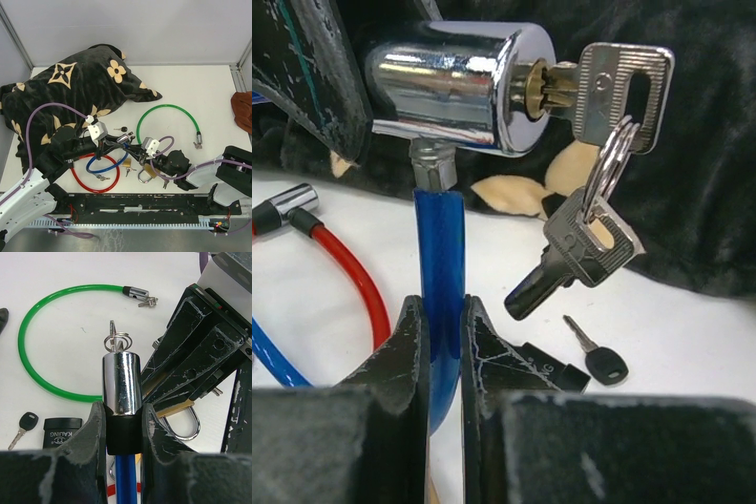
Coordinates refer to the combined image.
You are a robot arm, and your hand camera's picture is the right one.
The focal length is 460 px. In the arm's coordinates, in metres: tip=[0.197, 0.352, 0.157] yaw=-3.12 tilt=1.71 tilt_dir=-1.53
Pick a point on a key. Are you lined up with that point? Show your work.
Key: pixel (619, 79)
Spot straight below the gripper: (448, 304)
Offset right in the image ≈ 0.021 m
Offset up in the image ≈ -0.015 m (measured in the arm's xy plane; from this camera angle, the point appears above the landing spot)
Image right, in the arm's axes = (cos(yaw), sin(yaw)) = (cos(-3.12), sin(-3.12)) = (-1.000, -0.022)
Image up, in the arm's axes = (-sin(yaw), cos(yaw)) = (0.022, -1.000)
Move = offset right × image right + offset up × image up = 0.021 × (-1.000, -0.022) + (-0.015) × (0.022, -1.000) = (-0.021, 0.015) m
Target = tip + move = (0.197, 0.352) + (-0.021, 0.015) = (0.176, 0.367) m
Distance to move = √((-0.021)² + 0.015²) = 0.026 m
Lined up (within 0.02 m)? 0.026 ≥ 0.02, so no
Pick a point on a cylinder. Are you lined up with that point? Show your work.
Cylinder: pixel (451, 79)
Spot straight below the gripper: (448, 304)
Offset right in the image ≈ -0.009 m
Offset up in the image ≈ -0.010 m (measured in the arm's xy plane; from this camera angle, the point appears above the landing spot)
Image right, in the arm's axes = (cos(yaw), sin(yaw)) = (cos(-3.12), sin(-3.12)) = (-1.000, -0.022)
Image up, in the arm's axes = (-sin(yaw), cos(yaw)) = (0.022, -1.000)
Move = offset right × image right + offset up × image up = -0.009 × (-1.000, -0.022) + (-0.010) × (0.022, -1.000) = (0.009, 0.010) m
Target = tip + move = (0.197, 0.352) + (0.009, 0.010) = (0.206, 0.362) m
Distance to move = √(0.009² + 0.010²) = 0.013 m
Lined up (within 0.02 m)? 0.013 < 0.02, so yes
